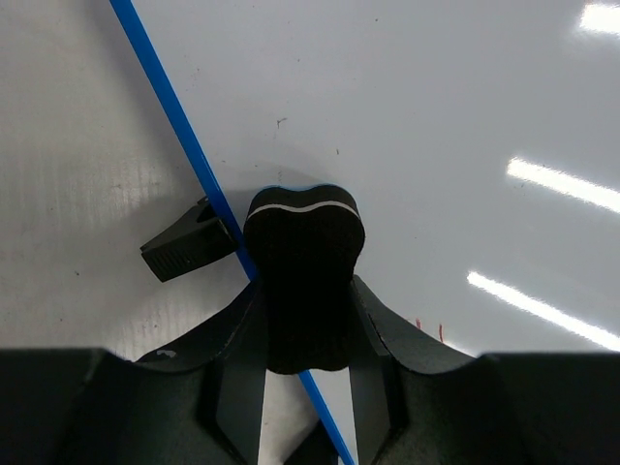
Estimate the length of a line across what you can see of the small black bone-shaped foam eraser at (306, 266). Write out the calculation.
Actual size ≈ 6.7 cm
Opposite edges: (300, 189), (315, 368)
Size in the image = √((315 − 300)² + (368 − 189)²) = 180 px
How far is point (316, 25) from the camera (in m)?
0.109
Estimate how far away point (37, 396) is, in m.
0.032
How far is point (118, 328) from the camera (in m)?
0.134
